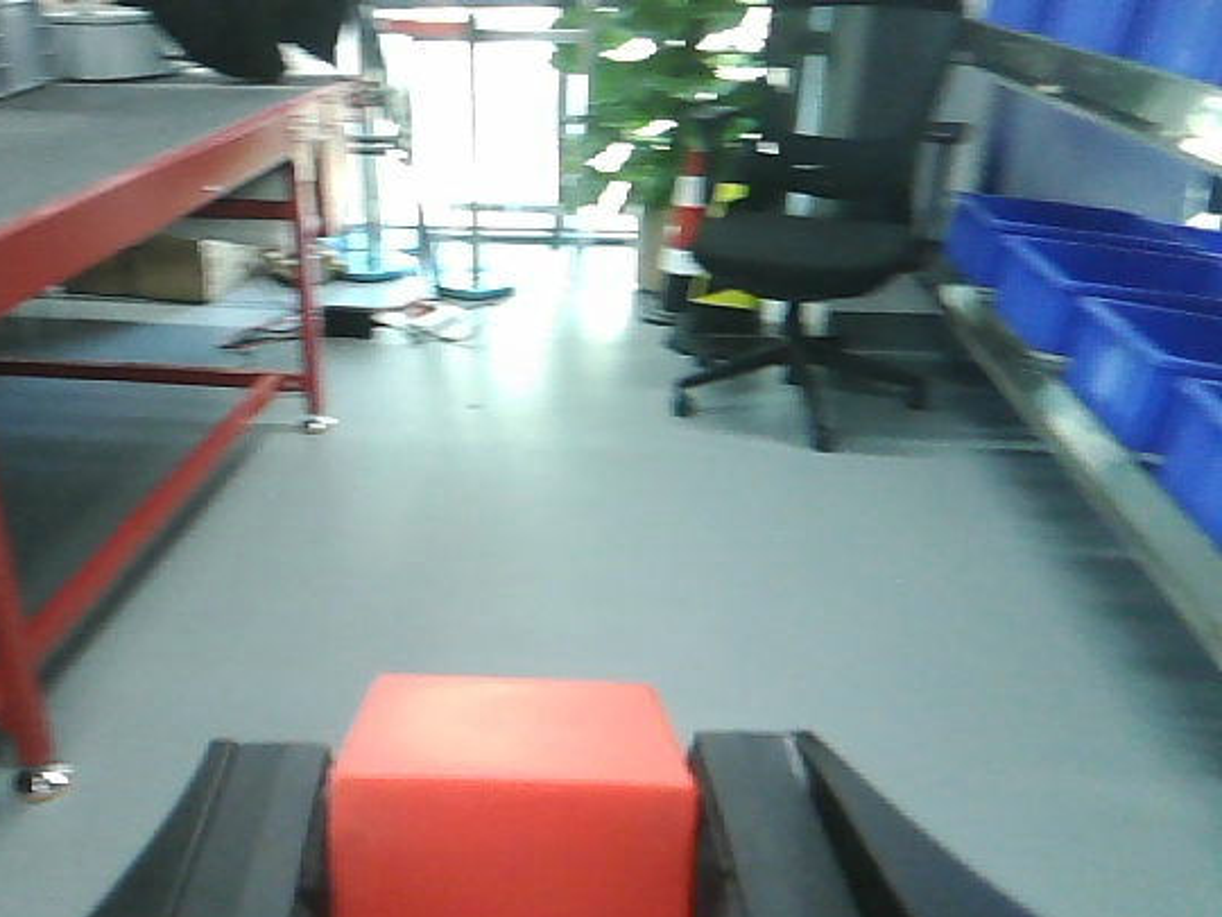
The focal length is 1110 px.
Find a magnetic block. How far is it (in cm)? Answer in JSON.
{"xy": [510, 832], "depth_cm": 9.5}
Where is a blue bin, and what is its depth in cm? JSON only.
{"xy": [1128, 363], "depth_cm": 178.4}
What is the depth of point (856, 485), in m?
2.503
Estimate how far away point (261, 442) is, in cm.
282.7
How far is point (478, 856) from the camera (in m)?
0.096
